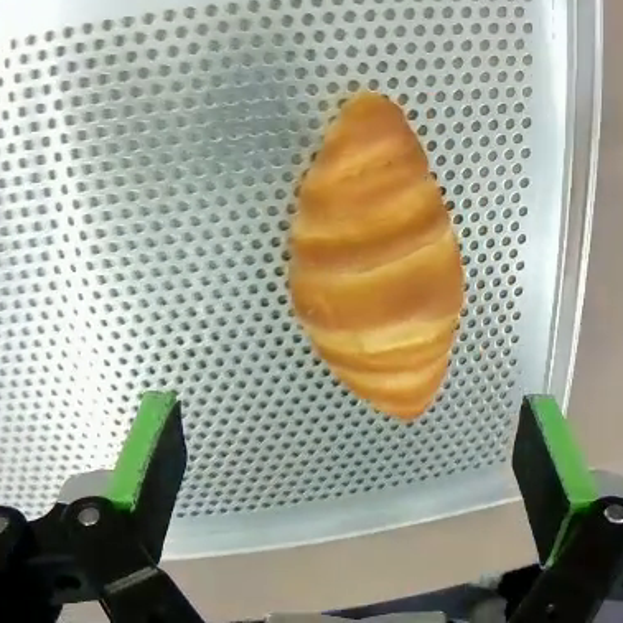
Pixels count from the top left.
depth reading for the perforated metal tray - 0.225 m
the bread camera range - 0.216 m
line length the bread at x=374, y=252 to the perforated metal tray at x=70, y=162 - 0.129 m
